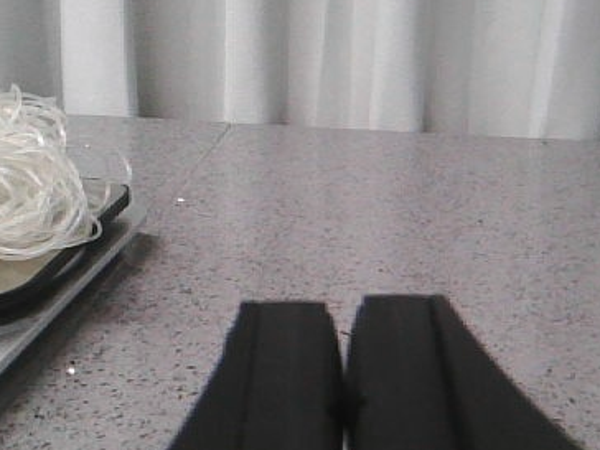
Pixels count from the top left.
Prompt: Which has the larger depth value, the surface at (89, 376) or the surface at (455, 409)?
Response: surface at (89, 376)

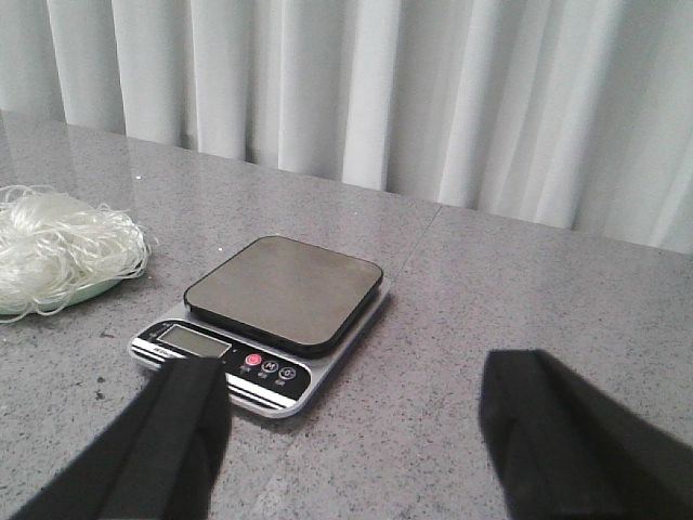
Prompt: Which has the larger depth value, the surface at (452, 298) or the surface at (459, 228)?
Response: surface at (459, 228)

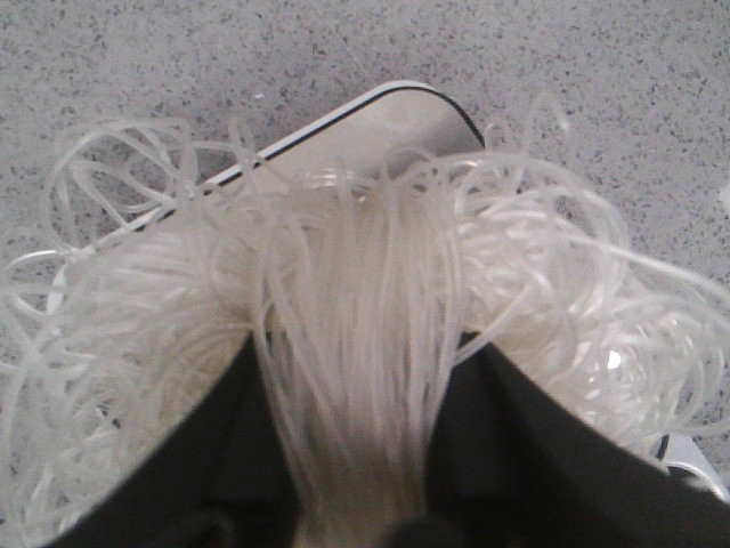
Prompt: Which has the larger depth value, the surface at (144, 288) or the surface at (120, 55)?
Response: surface at (120, 55)

